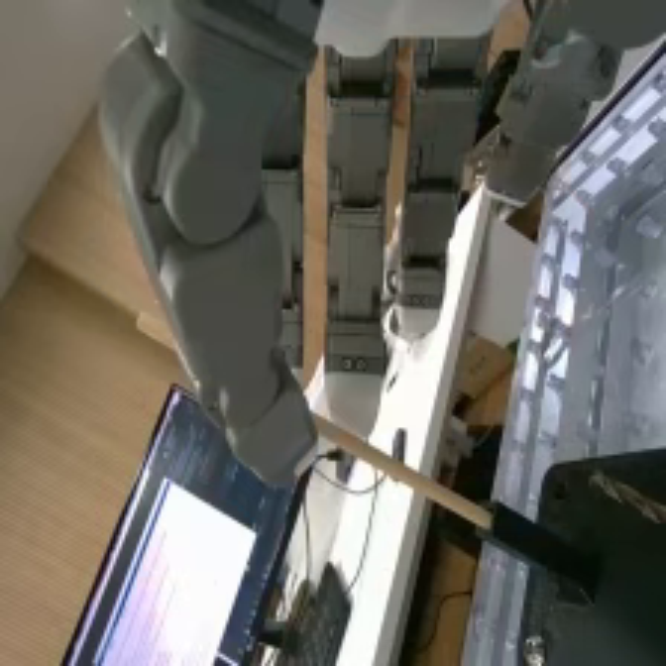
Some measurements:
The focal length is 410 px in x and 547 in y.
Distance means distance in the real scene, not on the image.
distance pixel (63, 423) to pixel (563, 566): 2778 mm
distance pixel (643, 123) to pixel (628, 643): 207 mm
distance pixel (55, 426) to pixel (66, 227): 875 mm
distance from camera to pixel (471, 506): 154 mm
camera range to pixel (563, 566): 151 mm
